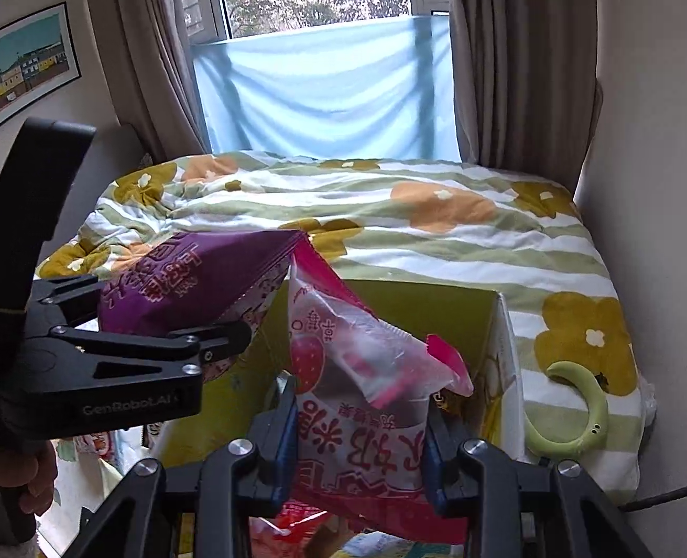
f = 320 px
How far does the spot at pixel (x=385, y=81) lie from the point of view of this shot?
a) 47 in b) 80 in c) 28 in
a) 47 in
Range to the spot at pixel (x=509, y=297)?
a) 36 in b) 25 in
b) 25 in
Compute the depth of the pink strawberry snack bag at (x=353, y=381) in camera coordinates.
a) 2 in b) 4 in
b) 4 in
How far off is the spot at pixel (x=266, y=376) from whoever took this picture?
a) 25 in b) 7 in c) 4 in d) 14 in
d) 14 in
which is nearer, the yellow-green box at (x=406, y=308) or the bed at (x=406, y=219)
a) the yellow-green box b) the bed
a) the yellow-green box
I want to know how far the spot at pixel (x=166, y=127) is from the camera.
a) 52 in b) 29 in c) 17 in d) 91 in
a) 52 in
What distance separates the spot at pixel (x=215, y=152) from the camera?
a) 30 in b) 15 in c) 63 in
c) 63 in
